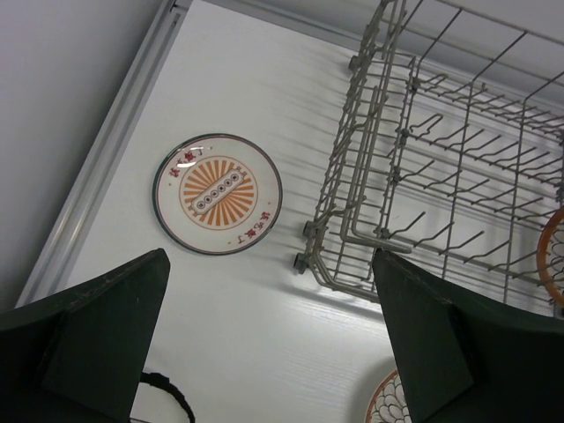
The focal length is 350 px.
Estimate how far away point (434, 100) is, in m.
0.653
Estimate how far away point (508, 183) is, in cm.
62.4
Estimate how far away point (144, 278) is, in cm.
12.2
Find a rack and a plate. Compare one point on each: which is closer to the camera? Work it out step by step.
Rack: pixel (445, 172), depth: about 61.8 cm
Plate: pixel (218, 185), depth: about 55.0 cm
Depths: 55.0 < 61.8
Closer to the camera: plate
